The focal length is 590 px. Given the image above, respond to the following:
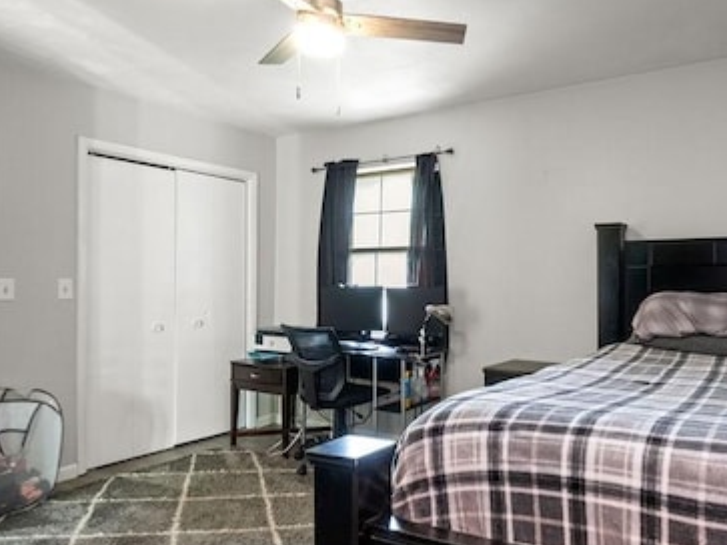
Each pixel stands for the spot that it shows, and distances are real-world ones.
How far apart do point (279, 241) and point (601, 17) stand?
126 inches

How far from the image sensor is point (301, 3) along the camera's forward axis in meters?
2.19

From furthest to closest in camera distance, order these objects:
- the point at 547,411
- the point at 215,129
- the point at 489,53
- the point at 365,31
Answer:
the point at 215,129
the point at 489,53
the point at 365,31
the point at 547,411

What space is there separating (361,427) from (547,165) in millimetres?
2380

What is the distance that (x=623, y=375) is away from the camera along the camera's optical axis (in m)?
1.98

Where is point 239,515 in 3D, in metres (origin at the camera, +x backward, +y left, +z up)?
(-3.10, 0.60, -1.23)

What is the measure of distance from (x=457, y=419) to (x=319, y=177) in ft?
12.2

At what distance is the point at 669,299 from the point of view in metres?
2.72

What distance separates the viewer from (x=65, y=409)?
386 centimetres

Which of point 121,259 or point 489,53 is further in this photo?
point 121,259

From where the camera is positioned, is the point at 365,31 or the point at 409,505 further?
the point at 365,31

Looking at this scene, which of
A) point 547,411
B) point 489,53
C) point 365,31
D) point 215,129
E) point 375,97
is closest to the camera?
point 547,411

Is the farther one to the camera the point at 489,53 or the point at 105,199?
the point at 105,199

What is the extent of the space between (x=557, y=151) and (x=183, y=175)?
2.64m

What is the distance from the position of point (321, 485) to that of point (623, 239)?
2.44m

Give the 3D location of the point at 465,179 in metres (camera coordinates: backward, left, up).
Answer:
(-4.00, -0.71, 0.63)

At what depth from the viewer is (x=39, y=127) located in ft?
12.5

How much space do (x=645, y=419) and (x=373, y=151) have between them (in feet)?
11.8

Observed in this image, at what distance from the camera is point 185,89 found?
3986mm

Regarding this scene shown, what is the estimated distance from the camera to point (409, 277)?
13.6 feet

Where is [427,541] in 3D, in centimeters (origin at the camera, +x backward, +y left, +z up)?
(-129, -15, -60)

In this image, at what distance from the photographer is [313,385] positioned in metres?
3.61

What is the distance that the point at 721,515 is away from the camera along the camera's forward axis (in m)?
0.98
